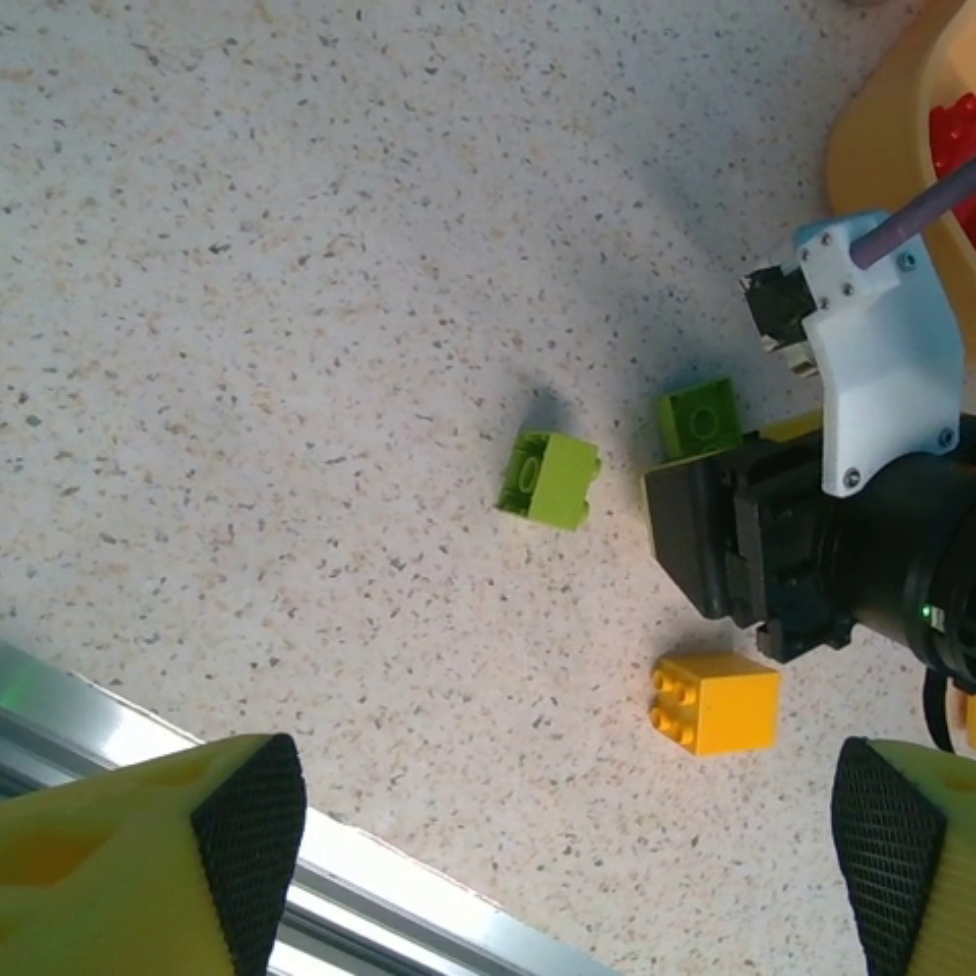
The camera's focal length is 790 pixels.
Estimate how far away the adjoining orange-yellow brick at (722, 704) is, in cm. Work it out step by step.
Real size ≈ 4.9 cm
Edges: (654, 700), (776, 708)
Size in the image = √((776 − 654)² + (708 − 700)²) = 122 px
Depth = focal length × real size ÷ size in the image = 790 × 4.9 ÷ 122 = 31.7 cm
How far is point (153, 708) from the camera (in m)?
0.26
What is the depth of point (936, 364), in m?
0.23
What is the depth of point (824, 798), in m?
0.38
